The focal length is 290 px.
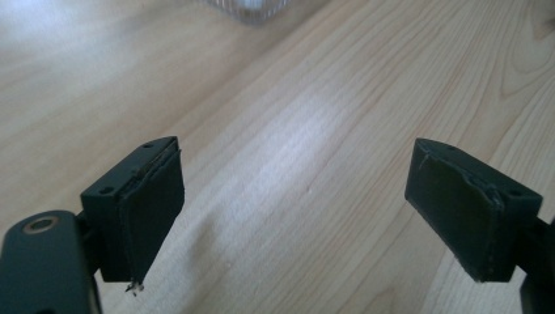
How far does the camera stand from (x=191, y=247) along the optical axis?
123 mm

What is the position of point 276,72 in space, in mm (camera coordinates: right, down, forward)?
(0, -52, 173)

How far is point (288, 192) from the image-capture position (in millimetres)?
137

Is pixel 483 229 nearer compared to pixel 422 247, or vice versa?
pixel 483 229

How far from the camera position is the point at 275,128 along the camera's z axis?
15.4 cm

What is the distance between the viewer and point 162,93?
0.161 meters

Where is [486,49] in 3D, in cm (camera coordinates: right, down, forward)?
(14.4, -7.5, 19.4)

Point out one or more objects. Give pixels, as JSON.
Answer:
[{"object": "container", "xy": [253, 7]}]

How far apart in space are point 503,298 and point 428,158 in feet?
0.272

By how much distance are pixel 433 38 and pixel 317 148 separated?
12.6 cm

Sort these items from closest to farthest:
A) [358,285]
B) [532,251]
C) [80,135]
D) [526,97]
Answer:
1. [532,251]
2. [358,285]
3. [80,135]
4. [526,97]

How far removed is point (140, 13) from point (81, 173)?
118mm

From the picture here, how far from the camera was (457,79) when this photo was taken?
179 millimetres

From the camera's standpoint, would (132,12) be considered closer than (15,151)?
No

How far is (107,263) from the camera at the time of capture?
70mm

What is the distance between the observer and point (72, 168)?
13.7 cm

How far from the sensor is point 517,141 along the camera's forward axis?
0.159 m

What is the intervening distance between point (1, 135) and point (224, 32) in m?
0.134
